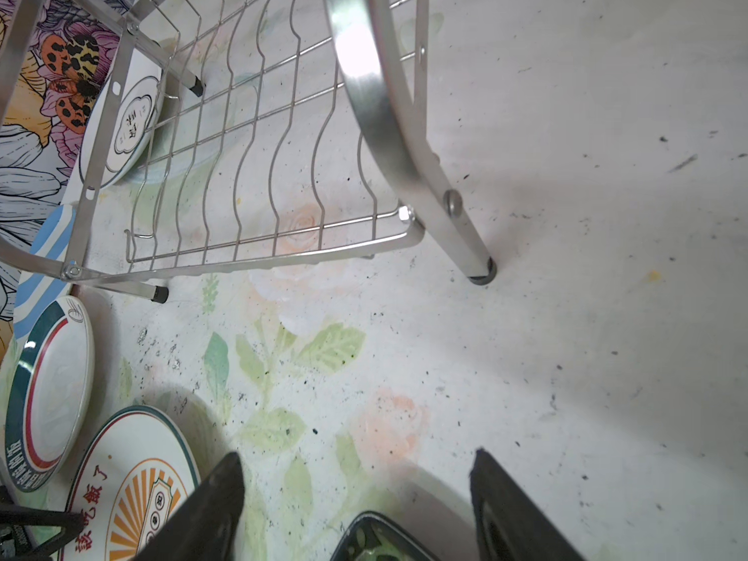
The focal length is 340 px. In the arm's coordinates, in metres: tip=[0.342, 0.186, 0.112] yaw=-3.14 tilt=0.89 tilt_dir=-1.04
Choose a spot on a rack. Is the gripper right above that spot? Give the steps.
Rack: pixel (290, 169)
Where the gripper would land: (453, 426)
Error right in the image ≈ -0.120 m
Error up in the image ≈ 0.180 m
Image right, in the arm's axes = (cos(yaw), sin(yaw)) = (cos(-3.14), sin(-3.14)) = (-1.000, -0.002)
Image up, in the arm's axes = (-sin(yaw), cos(yaw)) = (0.002, -1.000)
Move = error right × image right + error up × image up = -0.120 × (-1.000, -0.002) + 0.180 × (0.002, -1.000) = (0.120, -0.180) m
Target = tip + move = (0.342, 0.186) + (0.120, -0.180) = (0.462, 0.006) m
Distance to move = √(0.120² + (-0.180)²) = 0.216 m
Lined up (within 0.02 m)? 0.216 ≥ 0.02, so no
